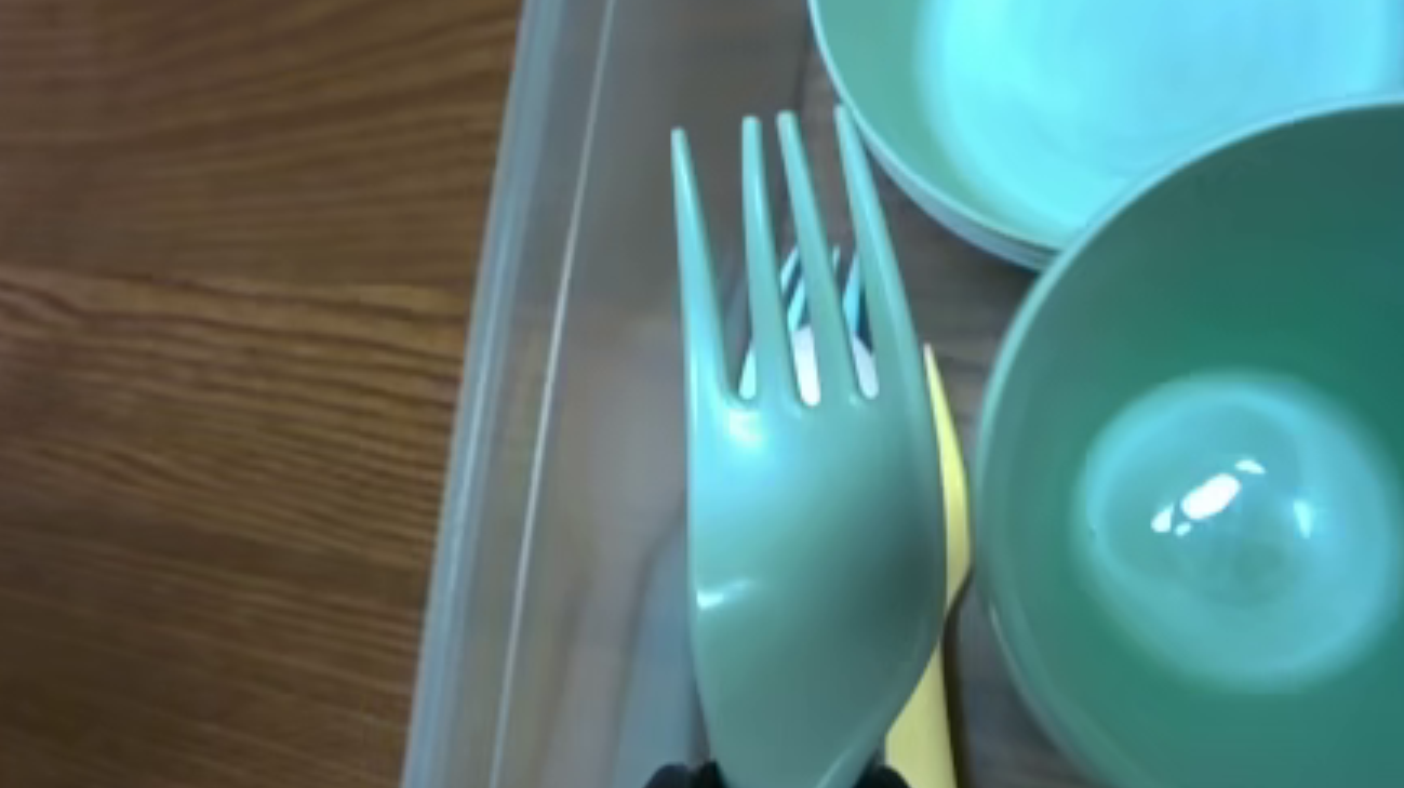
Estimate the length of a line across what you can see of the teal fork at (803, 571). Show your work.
Actual span: about 2.3 cm
Edge pixels: (692, 576), (942, 566)
Span in the image = sqrt((942 - 692)^2 + (576 - 566)^2) = 250 px
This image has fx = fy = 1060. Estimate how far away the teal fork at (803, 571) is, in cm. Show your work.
Distance from the camera = focal length * actual span / span in the image = 1060 * 2.3 / 250 = 9.8 cm
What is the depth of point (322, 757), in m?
0.271
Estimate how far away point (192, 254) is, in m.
0.306
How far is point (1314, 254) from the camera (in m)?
0.125
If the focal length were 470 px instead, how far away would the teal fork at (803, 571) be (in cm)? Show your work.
Distance from the camera = focal length * actual span / span in the image = 470 * 2.3 / 250 = 4.3 cm
